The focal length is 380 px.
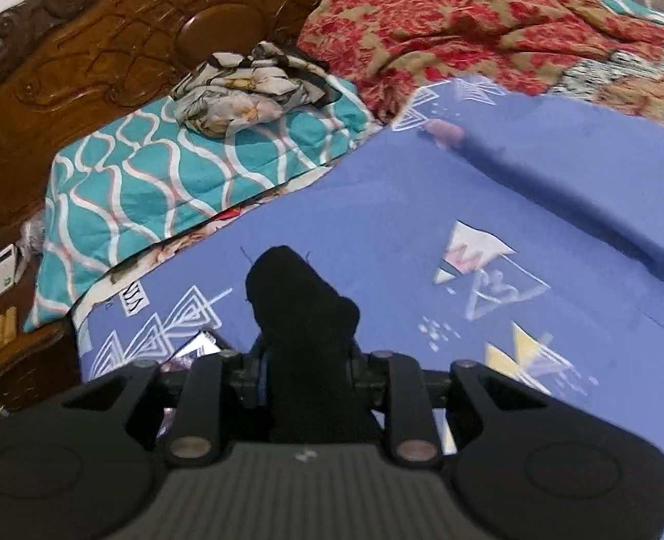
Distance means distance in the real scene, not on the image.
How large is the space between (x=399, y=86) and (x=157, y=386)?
52.0cm

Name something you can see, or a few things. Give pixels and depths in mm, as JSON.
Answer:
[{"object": "bed", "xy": [543, 235], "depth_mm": 292}]

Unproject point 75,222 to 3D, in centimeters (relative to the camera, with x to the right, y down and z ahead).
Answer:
(-31.3, -5.4, 38.9)

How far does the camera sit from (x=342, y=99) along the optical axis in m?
0.47

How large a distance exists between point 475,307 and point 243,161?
1.009 ft

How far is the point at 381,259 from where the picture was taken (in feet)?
1.04

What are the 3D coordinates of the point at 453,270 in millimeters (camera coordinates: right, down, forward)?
(95, 1, 289)

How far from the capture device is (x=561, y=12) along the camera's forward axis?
0.46m

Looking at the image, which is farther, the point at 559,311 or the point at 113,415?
the point at 559,311

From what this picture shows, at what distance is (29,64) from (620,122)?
0.89 meters

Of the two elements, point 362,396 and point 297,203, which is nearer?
point 362,396

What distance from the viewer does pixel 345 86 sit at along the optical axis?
0.47 meters

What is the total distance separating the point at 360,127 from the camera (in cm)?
47.5

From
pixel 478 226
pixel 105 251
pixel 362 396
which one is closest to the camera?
pixel 362 396

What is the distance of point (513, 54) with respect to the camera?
0.47 m

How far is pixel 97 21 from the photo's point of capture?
44.7 cm

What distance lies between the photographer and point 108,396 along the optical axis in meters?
0.07

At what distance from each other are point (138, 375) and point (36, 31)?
70.5 cm
